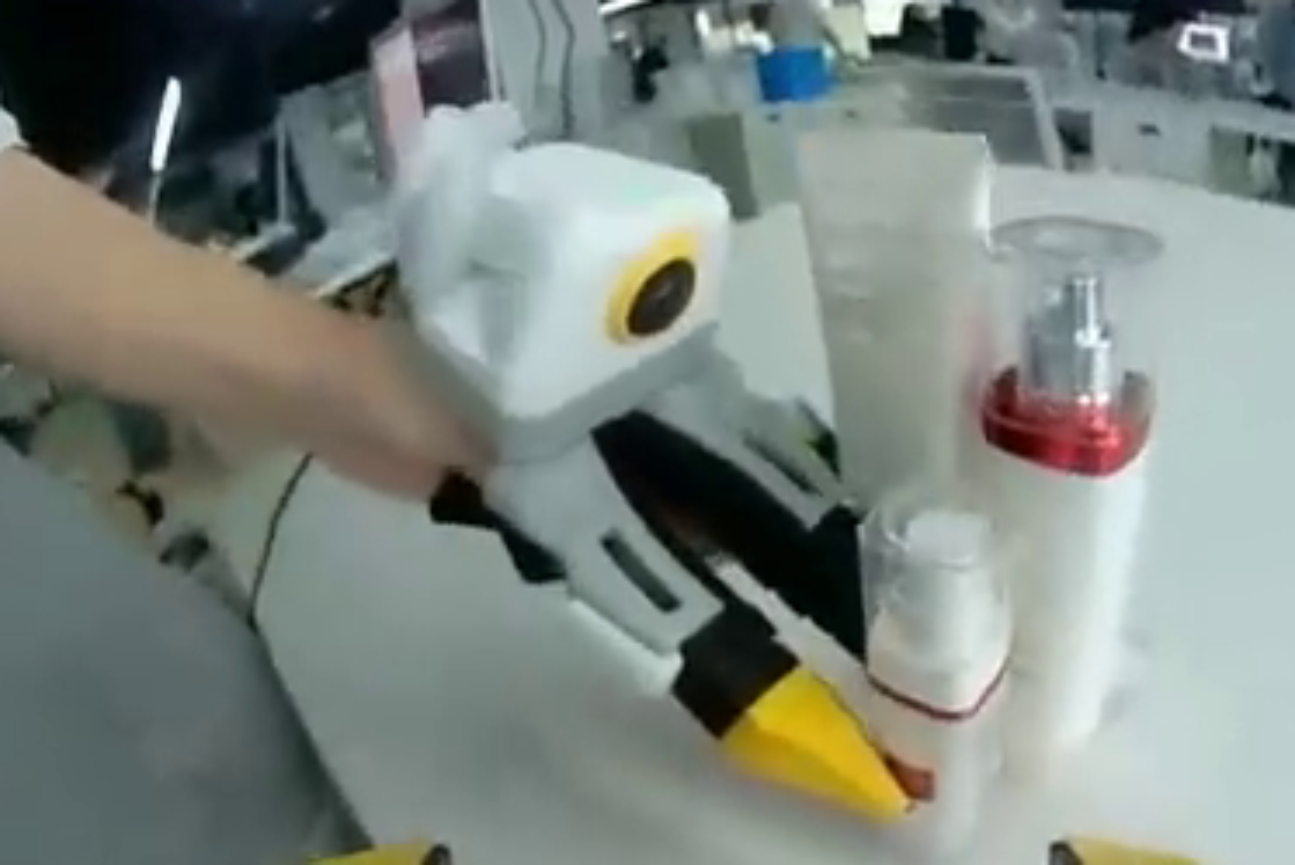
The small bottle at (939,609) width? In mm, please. approx. 30 mm
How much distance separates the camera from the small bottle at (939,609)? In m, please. approx. 0.144 m
